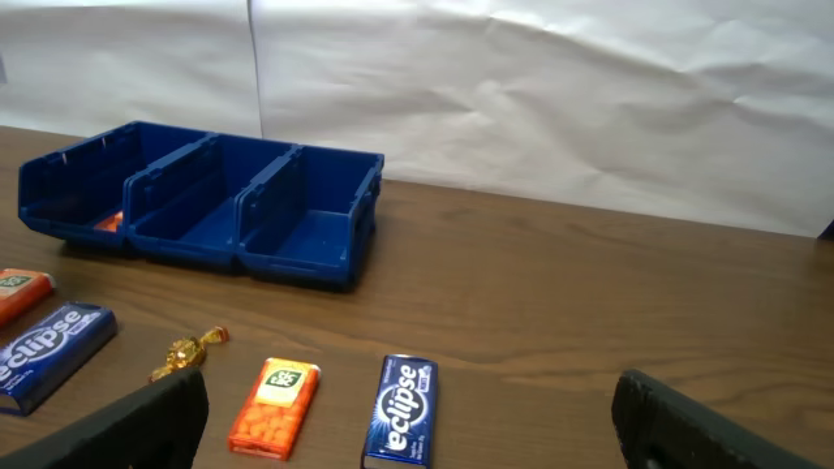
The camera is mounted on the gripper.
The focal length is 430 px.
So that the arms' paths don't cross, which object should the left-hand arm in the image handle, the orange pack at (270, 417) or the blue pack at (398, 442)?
the orange pack
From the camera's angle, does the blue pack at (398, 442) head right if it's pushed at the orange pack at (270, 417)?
no
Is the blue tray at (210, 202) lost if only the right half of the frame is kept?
yes
